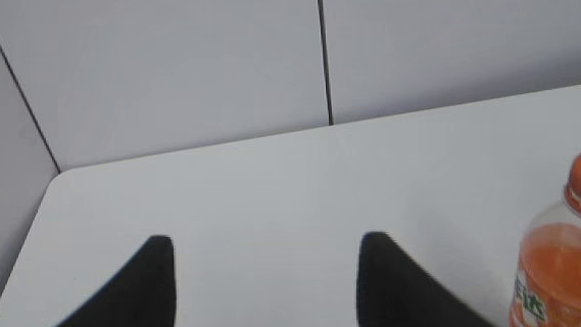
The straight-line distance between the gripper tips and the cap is 21.2 cm.
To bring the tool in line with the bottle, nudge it right.
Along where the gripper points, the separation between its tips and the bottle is 12.6 cm.
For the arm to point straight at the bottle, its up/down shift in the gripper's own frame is 11.9 cm down.
